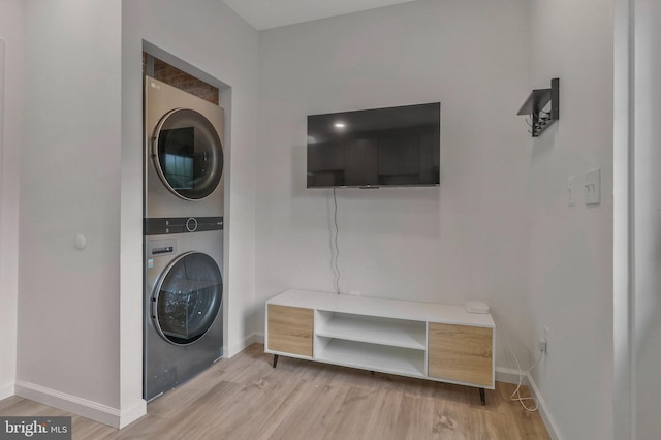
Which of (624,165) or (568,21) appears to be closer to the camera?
(624,165)

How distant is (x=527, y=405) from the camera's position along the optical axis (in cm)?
196

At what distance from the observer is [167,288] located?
6.68ft

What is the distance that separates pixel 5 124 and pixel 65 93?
1.61ft

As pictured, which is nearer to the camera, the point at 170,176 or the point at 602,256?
the point at 602,256

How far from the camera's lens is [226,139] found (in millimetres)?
2578

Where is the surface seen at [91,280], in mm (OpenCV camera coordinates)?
(-1366, 345, 1812)

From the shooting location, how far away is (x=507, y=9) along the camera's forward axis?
222cm

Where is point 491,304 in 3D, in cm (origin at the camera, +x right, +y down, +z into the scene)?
(115, 60, 226)

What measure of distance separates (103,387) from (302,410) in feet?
3.70

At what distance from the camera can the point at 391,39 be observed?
8.18 ft

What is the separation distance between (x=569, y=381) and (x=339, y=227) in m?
1.70

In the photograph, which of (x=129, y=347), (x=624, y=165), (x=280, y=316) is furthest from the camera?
(x=280, y=316)

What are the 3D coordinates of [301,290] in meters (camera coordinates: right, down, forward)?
(-0.25, 0.61, 2.72)

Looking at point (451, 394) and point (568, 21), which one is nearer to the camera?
point (568, 21)

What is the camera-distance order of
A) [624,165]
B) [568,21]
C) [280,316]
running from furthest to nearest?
1. [280,316]
2. [568,21]
3. [624,165]

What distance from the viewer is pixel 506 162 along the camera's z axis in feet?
7.28

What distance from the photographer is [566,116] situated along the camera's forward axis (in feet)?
4.88

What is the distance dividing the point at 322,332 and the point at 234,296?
854mm

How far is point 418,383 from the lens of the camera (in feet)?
7.33

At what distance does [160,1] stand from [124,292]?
1.76 m

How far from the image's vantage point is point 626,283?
3.42ft

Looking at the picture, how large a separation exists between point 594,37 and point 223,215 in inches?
94.9
